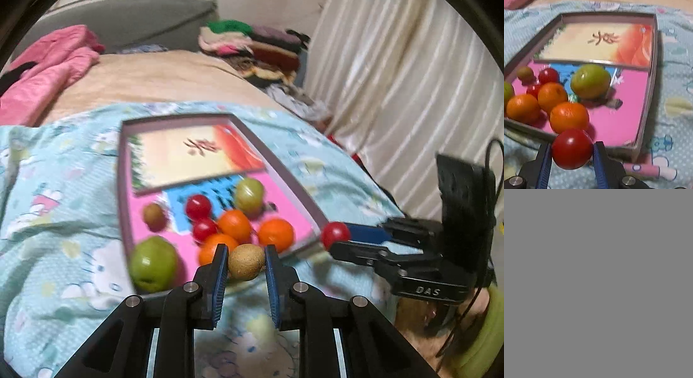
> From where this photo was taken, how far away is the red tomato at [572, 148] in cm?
10.8 centimeters
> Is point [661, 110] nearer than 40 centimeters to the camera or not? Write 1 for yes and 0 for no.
1
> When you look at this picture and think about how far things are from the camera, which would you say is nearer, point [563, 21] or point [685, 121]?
point [685, 121]
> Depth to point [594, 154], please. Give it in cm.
11.3 centimeters
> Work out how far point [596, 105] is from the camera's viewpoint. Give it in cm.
21.9 centimeters
